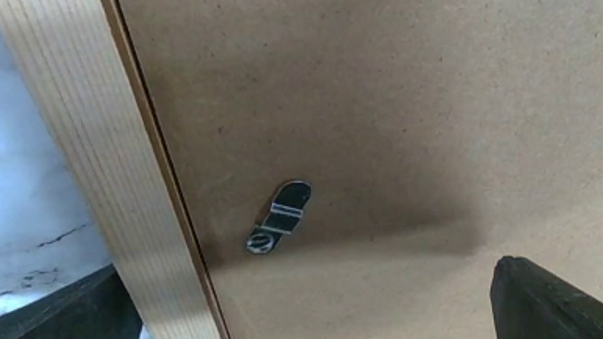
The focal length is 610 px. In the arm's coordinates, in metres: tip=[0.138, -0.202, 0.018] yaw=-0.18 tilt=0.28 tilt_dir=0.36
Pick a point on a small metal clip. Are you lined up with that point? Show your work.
Small metal clip: at (285, 214)
Where the gripper would land: (318, 268)
Offset right in the image ≈ -0.007 m
Offset up in the image ≈ 0.022 m
Image right, in the arm's axes = (cos(yaw), sin(yaw)) = (cos(-0.18), sin(-0.18)) = (0.984, -0.179)
Image up, in the arm's axes = (-sin(yaw), cos(yaw)) = (0.179, 0.984)
Move = offset right * image right + offset up * image up = -0.007 * (0.984, -0.179) + 0.022 * (0.179, 0.984) = (-0.003, 0.023) m
Target = tip + move = (0.138, -0.202) + (-0.003, 0.023) = (0.135, -0.179) m
Distance to move = sqrt((-0.003)^2 + 0.023^2) = 0.023 m
Lined up (within 0.02 m)? 0.023 >= 0.02, so no
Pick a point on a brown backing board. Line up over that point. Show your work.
Brown backing board: at (541, 38)
Where the gripper would land: (318, 268)
Offset right in the image ≈ 0.046 m
Offset up in the image ≈ 0.057 m
Image right, in the arm's axes = (cos(yaw), sin(yaw)) = (cos(-0.18), sin(-0.18)) = (0.984, -0.179)
Image up, in the arm's axes = (-sin(yaw), cos(yaw)) = (0.179, 0.984)
Move = offset right * image right + offset up * image up = 0.046 * (0.984, -0.179) + 0.057 * (0.179, 0.984) = (0.055, 0.048) m
Target = tip + move = (0.138, -0.202) + (0.055, 0.048) = (0.193, -0.154) m
Distance to move = sqrt(0.055^2 + 0.048^2) = 0.073 m
Already lined up (within 0.02 m)? 0.073 >= 0.02, so no
